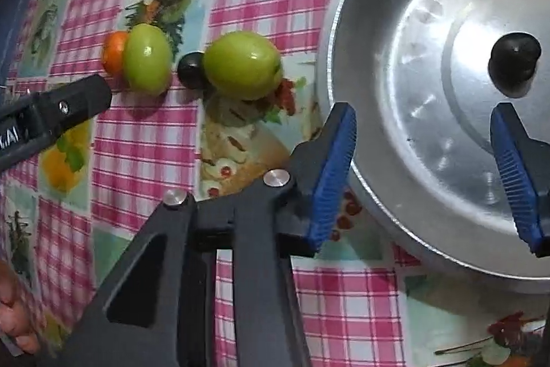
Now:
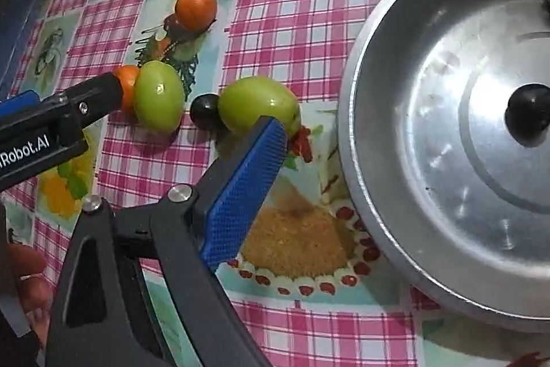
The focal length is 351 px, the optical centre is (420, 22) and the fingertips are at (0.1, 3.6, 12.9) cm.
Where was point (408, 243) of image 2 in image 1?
[387, 197]
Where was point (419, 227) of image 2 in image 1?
[399, 180]
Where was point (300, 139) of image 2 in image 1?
[283, 92]
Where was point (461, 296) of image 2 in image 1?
[440, 252]
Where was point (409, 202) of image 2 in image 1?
[389, 154]
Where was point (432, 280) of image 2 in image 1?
[410, 236]
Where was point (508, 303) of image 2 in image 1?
[489, 260]
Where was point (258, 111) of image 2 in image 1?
[241, 66]
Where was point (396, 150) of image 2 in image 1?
[376, 100]
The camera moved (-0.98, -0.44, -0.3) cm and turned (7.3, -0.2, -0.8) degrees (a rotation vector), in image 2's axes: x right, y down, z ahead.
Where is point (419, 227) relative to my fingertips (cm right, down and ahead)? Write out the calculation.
Match in image 1: (399, 180)
Lens distortion: too large to triangulate
Depth by eye ~ 14.7 cm
Right of the camera ~ -0.1 cm
Down from the camera ~ 9.8 cm
Offset = (right, down, depth) - fingertips = (-0.1, 9.8, 14.7) - (0.1, 3.6, 12.9) = (-0.2, 6.2, 1.8) cm
Between the fingers? no
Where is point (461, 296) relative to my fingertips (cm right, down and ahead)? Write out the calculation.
Match in image 1: (440, 252)
Lens distortion: too large to triangulate
Depth by eye ~ 11.1 cm
Right of the camera ~ 1.7 cm
Down from the camera ~ 11.3 cm
Offset = (right, down, depth) - fingertips = (1.7, 11.3, 11.1) - (0.1, 3.6, 12.9) = (1.6, 7.7, -1.8) cm
Between the fingers? no
